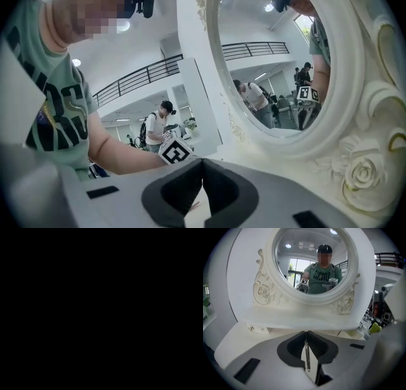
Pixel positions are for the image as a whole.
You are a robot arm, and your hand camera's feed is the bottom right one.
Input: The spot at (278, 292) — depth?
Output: 0.215 m
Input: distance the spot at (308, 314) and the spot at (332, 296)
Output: 0.167 m
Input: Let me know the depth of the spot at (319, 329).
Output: 0.186 m
